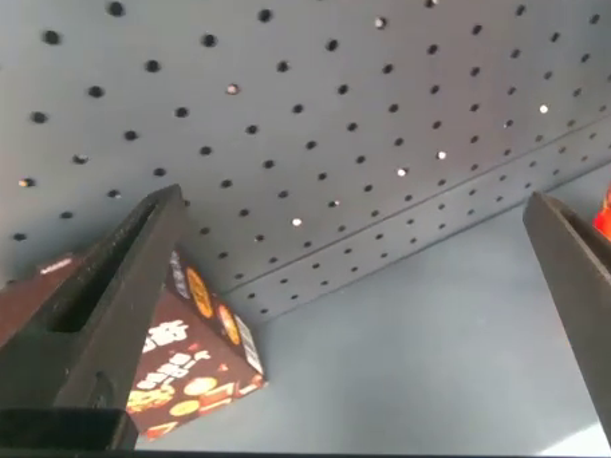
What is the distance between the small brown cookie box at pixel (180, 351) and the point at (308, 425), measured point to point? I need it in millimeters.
approx. 106 mm
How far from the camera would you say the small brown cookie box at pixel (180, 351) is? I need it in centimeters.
approx. 23.7 cm
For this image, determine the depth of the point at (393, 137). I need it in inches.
approx. 9.8 in
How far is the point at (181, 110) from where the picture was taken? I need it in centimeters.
approx. 19.6 cm
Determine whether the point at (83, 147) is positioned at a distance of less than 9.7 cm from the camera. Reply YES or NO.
NO
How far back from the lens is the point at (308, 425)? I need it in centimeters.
approx. 28.7 cm
